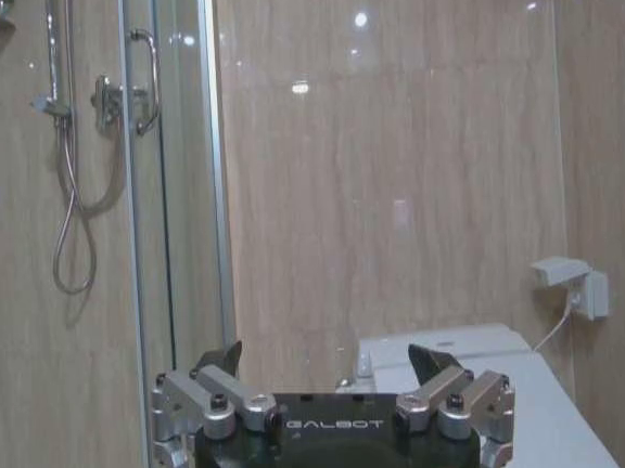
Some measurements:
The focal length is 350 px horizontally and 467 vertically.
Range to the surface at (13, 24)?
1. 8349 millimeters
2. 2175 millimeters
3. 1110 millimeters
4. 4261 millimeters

3

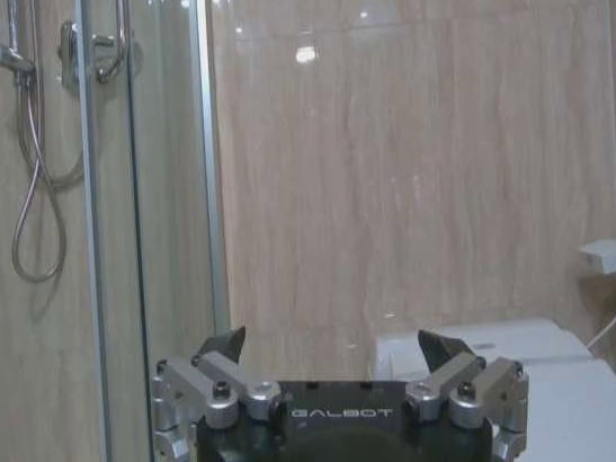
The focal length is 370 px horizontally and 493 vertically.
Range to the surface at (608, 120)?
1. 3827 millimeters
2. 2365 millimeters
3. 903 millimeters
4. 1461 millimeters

3

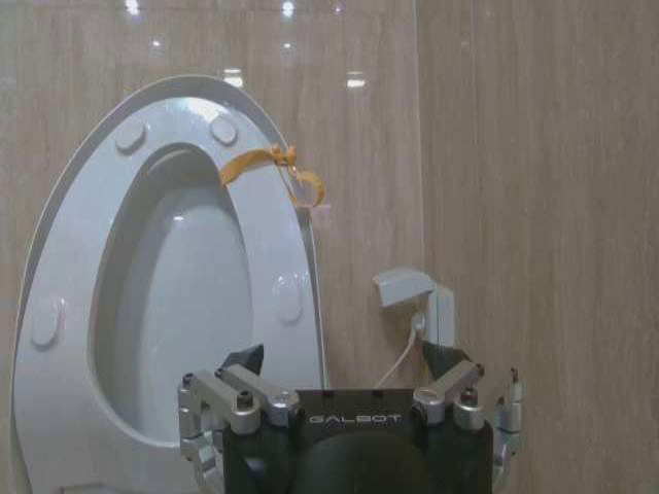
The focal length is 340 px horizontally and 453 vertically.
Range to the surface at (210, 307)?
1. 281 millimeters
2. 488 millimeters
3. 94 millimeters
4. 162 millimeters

2

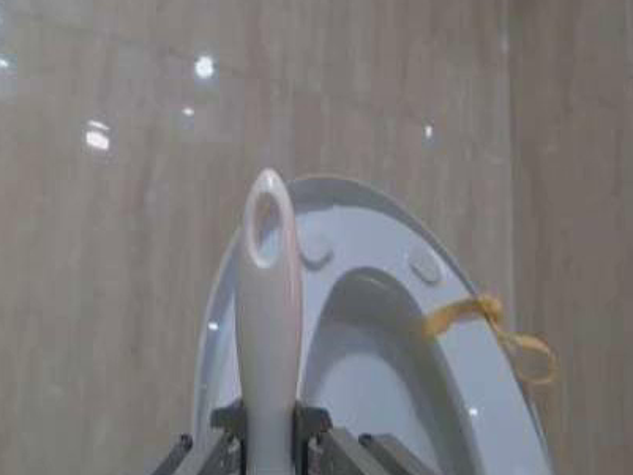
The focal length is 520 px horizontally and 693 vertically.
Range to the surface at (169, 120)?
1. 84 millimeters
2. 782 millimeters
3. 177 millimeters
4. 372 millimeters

2

